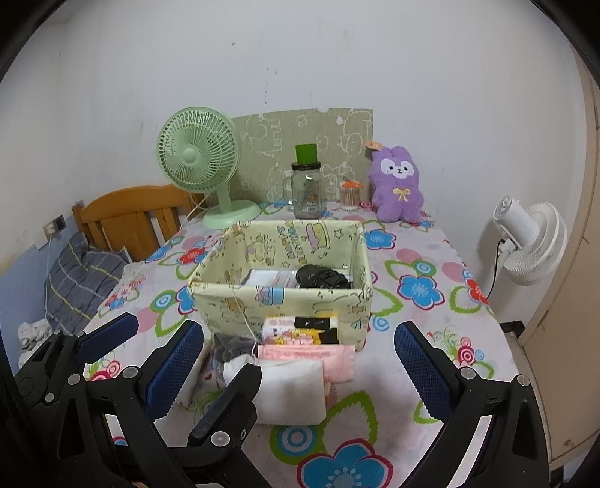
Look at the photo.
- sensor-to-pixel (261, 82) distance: 20.4 inches
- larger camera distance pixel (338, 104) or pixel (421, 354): Pixel (338, 104)
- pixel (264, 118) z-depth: 22.9 inches
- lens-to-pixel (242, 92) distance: 21.3 inches
